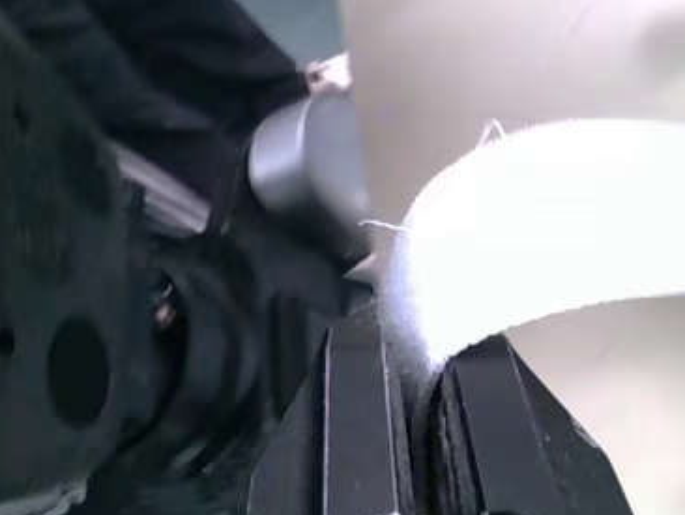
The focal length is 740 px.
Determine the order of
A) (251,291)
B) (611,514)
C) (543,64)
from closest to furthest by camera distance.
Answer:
(611,514)
(543,64)
(251,291)

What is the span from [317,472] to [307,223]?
284 millimetres

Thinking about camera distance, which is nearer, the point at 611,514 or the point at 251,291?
the point at 611,514

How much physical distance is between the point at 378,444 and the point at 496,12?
0.191 m

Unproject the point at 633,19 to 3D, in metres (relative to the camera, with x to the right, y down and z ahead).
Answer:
(0.082, -0.067, 0.204)

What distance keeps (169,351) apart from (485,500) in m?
0.203

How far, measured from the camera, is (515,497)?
2.49 inches

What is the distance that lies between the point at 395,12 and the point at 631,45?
0.082m

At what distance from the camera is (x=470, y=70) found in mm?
228

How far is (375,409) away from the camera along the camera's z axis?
0.236 ft

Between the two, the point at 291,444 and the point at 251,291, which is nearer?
the point at 291,444

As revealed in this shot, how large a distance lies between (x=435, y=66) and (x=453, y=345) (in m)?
0.175

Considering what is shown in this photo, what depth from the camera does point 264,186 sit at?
35.4cm

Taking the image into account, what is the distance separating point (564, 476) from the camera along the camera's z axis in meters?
0.066

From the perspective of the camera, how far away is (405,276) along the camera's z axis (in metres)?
0.084

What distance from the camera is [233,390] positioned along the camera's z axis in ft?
0.907

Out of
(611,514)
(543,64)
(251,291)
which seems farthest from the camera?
(251,291)

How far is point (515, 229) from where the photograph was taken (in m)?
0.081

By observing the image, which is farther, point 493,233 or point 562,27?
point 562,27

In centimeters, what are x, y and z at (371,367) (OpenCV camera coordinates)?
(0.3, 1.2, 7.6)

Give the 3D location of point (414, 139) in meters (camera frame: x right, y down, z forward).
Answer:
(0.023, -0.037, 0.231)

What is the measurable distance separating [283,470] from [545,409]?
0.026 metres

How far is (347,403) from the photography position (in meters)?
0.073
